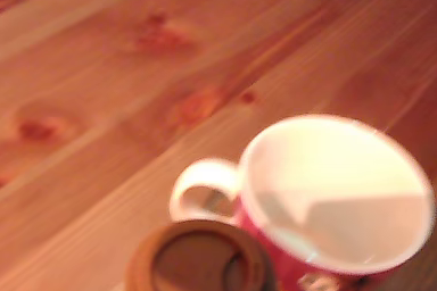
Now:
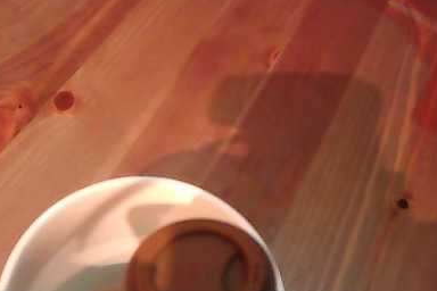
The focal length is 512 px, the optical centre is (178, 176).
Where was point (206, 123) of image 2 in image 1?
hidden
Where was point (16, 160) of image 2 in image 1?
[212, 130]
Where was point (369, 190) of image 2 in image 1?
out of view
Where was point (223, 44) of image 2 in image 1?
[374, 78]
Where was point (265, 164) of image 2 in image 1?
hidden
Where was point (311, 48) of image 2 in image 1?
out of view
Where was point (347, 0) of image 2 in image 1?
out of view
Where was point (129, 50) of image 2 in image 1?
[299, 71]
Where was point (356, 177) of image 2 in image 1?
out of view
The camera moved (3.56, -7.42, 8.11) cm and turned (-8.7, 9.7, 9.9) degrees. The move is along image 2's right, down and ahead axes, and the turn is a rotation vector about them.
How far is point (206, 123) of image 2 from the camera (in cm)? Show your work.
In image 1: hidden, so can't triangulate
Estimated depth: about 28.5 cm
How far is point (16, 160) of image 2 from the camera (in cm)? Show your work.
In image 1: (212, 130)
Lens distortion: small
Corrected for the turn = (212, 130) rotated by (8.7, -9.7, -9.9) degrees = (110, 52)
Parallax in y = 52 - 160 = -108 px
Pixels from centre = 52 - 176 = -124 px
Depth = (focal length * move down - pixels from centre * move ahead) / parallax = (512 * (-7.42) - (-124) * 8.11) / (-108) = (-3799.04 - (-1005.64)) / (-108) = -2793.4 / (-108) = 25.9 cm
